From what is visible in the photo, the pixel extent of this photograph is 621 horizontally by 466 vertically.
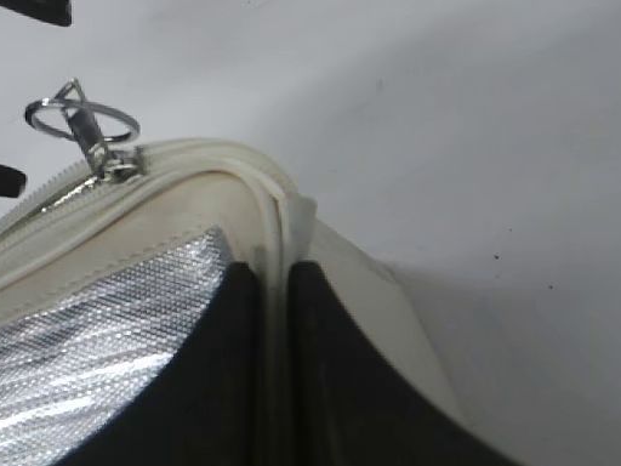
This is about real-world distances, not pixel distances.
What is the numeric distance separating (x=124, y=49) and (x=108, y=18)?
33mm

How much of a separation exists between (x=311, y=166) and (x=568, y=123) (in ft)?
0.395

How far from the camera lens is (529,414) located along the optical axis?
0.244m

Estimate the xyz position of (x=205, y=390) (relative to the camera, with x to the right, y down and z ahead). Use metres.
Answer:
(-0.013, 0.020, 0.077)

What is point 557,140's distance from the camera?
0.858 ft

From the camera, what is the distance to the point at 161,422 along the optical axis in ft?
0.230

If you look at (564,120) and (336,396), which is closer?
(336,396)

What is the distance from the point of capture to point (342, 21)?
0.319 metres

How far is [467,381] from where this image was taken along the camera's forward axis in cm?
25.5

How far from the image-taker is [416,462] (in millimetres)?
63

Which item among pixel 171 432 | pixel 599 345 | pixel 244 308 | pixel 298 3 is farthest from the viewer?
pixel 298 3

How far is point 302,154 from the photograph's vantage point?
0.311 m

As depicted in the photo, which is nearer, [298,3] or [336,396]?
[336,396]

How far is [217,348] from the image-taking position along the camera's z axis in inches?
3.43

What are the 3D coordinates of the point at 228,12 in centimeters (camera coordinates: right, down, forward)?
(-5.0, -13.5, 35.4)

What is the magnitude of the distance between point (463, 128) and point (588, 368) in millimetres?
113

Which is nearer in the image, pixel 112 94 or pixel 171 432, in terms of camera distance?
pixel 171 432

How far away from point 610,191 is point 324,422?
0.717 ft

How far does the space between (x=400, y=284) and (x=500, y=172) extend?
0.066m

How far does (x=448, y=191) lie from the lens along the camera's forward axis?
27.5 centimetres

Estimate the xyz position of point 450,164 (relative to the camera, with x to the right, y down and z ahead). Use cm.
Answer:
(6.5, -3.2, 27.7)

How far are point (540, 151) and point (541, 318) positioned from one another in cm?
7.2

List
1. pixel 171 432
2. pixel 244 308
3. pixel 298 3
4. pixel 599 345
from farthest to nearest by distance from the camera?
pixel 298 3 → pixel 599 345 → pixel 244 308 → pixel 171 432
